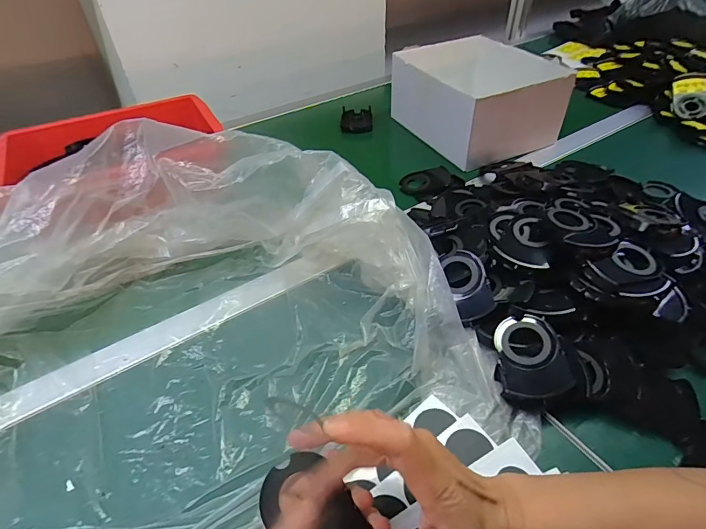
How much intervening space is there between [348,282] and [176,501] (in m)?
0.27

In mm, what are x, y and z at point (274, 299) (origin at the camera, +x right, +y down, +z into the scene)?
(-89, 40, 473)

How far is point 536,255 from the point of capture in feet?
1.41

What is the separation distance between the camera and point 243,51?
1079mm

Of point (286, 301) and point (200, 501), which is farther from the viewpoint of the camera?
point (286, 301)

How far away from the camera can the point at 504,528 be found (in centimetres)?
25.6

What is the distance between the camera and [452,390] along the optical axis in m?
0.38

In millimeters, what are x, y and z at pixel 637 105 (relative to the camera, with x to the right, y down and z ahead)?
(500, -279, 730)

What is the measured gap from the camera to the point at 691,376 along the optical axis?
1.222 feet

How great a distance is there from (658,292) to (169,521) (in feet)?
1.49

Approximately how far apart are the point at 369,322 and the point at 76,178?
323 millimetres

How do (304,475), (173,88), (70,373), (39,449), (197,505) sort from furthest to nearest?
(173,88), (70,373), (39,449), (197,505), (304,475)

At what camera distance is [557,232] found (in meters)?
0.42

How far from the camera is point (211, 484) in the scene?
0.33 meters

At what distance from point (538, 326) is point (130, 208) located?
45.2 centimetres

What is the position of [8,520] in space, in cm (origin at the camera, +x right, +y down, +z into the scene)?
(-25.7, 19.1, 30.9)

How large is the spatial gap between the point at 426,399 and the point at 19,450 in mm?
356

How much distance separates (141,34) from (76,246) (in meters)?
0.72

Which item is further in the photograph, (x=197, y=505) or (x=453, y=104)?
(x=453, y=104)

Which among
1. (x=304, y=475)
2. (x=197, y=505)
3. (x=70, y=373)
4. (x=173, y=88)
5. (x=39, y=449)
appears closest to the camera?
(x=304, y=475)

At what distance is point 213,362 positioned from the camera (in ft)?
1.36

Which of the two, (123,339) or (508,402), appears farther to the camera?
(123,339)

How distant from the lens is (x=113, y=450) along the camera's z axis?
35.1cm
